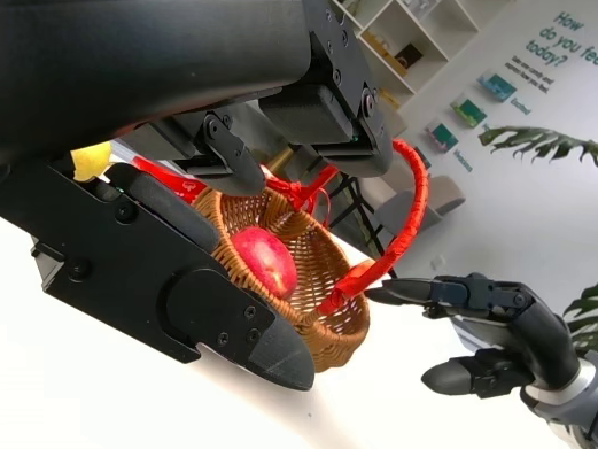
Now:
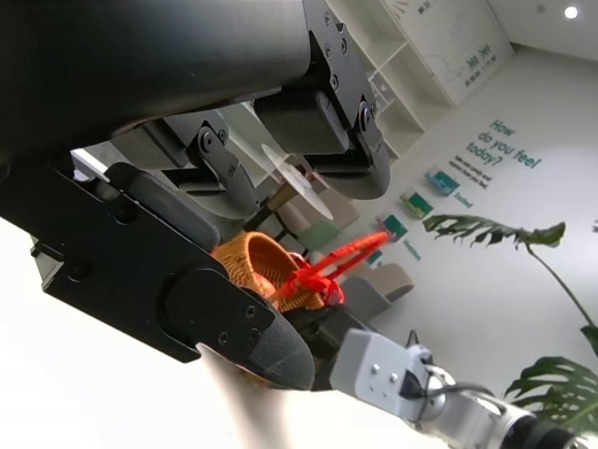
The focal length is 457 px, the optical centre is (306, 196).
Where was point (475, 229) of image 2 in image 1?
[537, 142]
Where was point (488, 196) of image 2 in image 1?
[548, 101]
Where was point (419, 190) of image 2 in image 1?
[471, 96]
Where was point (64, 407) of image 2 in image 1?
[144, 430]
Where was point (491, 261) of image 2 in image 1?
[549, 171]
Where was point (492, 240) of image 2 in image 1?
[557, 155]
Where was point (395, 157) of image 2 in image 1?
[444, 61]
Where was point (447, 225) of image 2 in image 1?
[504, 138]
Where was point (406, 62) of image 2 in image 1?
out of view
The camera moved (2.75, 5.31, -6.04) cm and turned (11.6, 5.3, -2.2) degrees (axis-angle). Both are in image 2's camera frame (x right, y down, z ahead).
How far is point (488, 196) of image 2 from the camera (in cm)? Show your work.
Same point in image 1: (548, 101)
Lens distortion: small
With the camera's turn undone = (548, 101) rotated by (-11.6, -5.3, 2.2) degrees = (494, 205)
Disparity in y = 205 - 196 = 9 px, too small to triangulate
Estimated depth ~ 328.2 cm
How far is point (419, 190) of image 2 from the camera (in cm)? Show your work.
Same point in image 1: (471, 96)
Lens distortion: small
With the camera's turn undone = (471, 96) rotated by (-11.6, -5.3, 2.2) degrees = (423, 197)
Disparity in y = 197 - 190 = 7 px, too small to triangulate
Estimated depth ~ 379.3 cm
